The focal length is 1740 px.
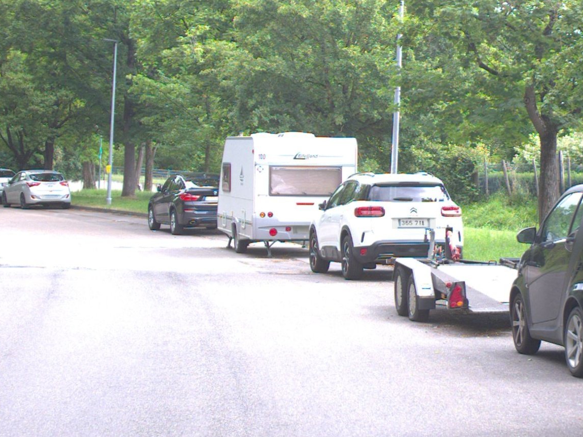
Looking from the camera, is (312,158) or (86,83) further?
(86,83)

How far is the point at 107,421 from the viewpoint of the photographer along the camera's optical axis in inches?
449

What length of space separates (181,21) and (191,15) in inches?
60.0

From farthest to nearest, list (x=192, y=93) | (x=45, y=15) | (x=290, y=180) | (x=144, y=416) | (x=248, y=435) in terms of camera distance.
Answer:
(x=45, y=15), (x=192, y=93), (x=290, y=180), (x=144, y=416), (x=248, y=435)

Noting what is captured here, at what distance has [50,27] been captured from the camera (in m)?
65.2

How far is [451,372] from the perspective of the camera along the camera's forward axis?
1425 centimetres

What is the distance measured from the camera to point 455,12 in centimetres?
2749

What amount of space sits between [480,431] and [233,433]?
1566 millimetres

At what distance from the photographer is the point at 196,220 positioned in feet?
150

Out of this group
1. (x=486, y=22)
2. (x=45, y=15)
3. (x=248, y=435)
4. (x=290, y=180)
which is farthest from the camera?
(x=45, y=15)

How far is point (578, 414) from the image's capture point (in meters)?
11.8

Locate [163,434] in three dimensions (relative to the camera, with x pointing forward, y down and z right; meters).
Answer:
(10.78, 1.33, -0.79)

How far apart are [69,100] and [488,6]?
49081 mm

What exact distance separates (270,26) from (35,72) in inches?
1209

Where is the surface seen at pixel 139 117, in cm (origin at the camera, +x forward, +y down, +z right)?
(6847, -393, -593)

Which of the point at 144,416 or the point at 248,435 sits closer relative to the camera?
the point at 248,435

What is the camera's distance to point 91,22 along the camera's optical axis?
2687 inches

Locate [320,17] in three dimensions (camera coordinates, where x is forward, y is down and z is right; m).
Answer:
(43.69, -5.02, 0.72)

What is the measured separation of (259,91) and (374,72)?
3.29 metres

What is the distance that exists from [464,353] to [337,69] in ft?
96.9

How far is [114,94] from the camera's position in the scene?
227 feet

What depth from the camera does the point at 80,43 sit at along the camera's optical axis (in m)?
66.4
